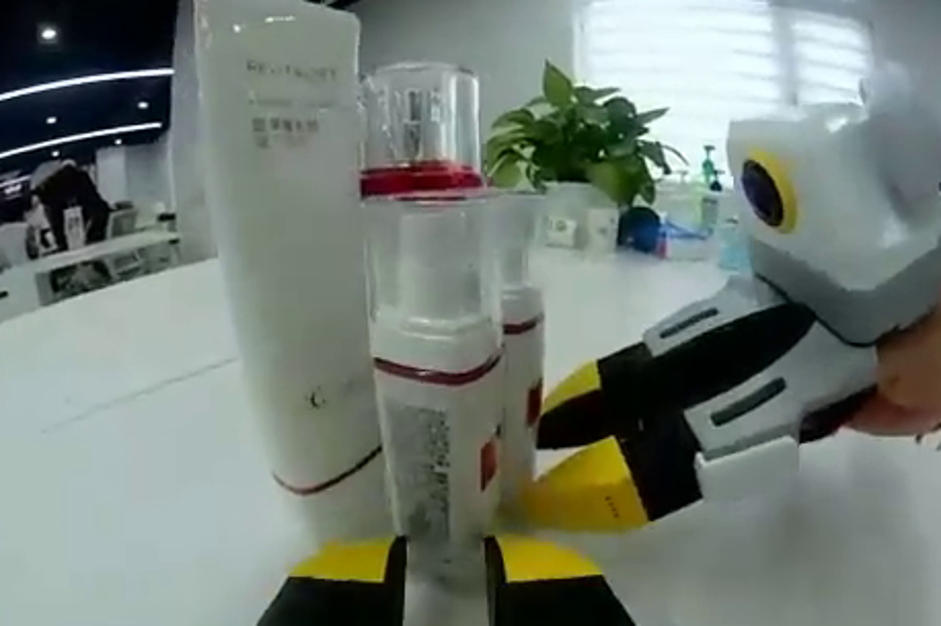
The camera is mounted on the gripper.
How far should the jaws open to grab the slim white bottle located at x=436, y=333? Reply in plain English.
About 3.1 cm across.

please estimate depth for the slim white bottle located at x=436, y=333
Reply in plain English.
Close to 9.6 cm.

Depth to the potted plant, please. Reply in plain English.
Roughly 73.2 cm from the viewpoint.

